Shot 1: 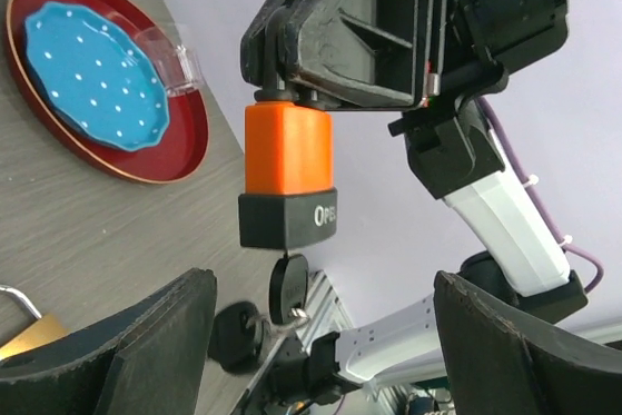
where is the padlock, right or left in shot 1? left
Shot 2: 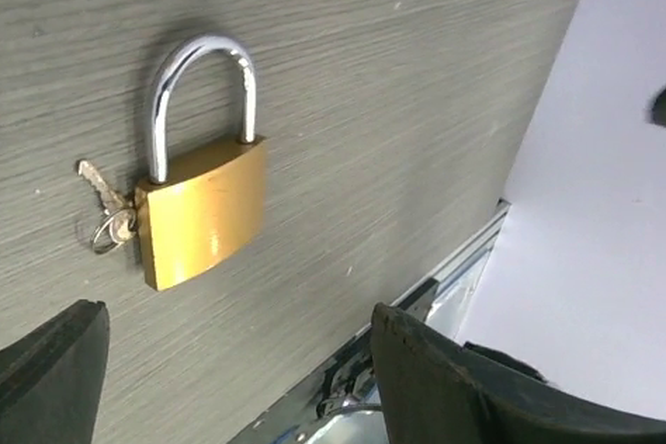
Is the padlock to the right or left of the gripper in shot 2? left
